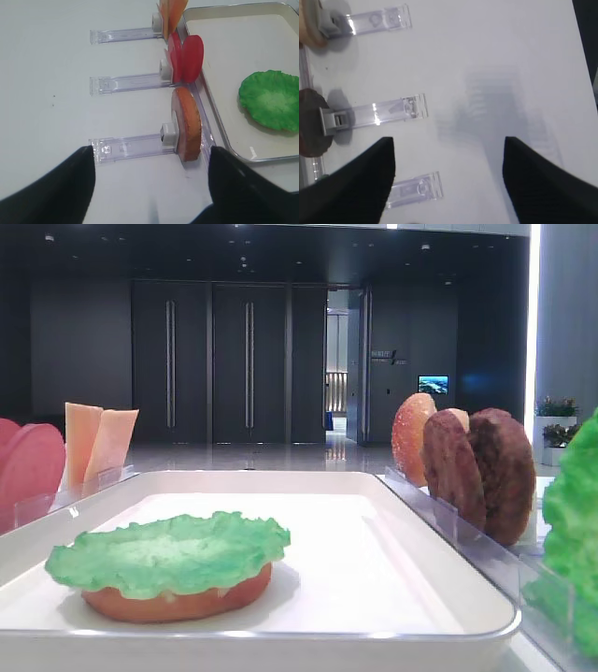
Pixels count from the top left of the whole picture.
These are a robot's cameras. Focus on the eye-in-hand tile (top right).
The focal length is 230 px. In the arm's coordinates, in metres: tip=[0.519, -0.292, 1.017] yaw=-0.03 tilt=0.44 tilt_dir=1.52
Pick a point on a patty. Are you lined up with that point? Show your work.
Patty: pixel (308, 123)
Going straight down, the gripper lands at: (446, 130)
Offset right in the image ≈ -0.165 m
Offset up in the image ≈ 0.011 m
Image right, in the arm's axes = (cos(yaw), sin(yaw)) = (cos(-0.03), sin(-0.03)) = (1.000, -0.030)
Image up, in the arm's axes = (-sin(yaw), cos(yaw)) = (0.030, 1.000)
Move = offset right * image right + offset up * image up = -0.165 * (1.000, -0.030) + 0.011 * (0.030, 1.000) = (-0.165, 0.016) m
Target = tip + move = (0.519, -0.292) + (-0.165, 0.016) = (0.354, -0.276) m
Distance to move = sqrt((-0.165)^2 + 0.016^2) = 0.166 m
Lined up (within 0.02 m)? 0.166 >= 0.02, so no
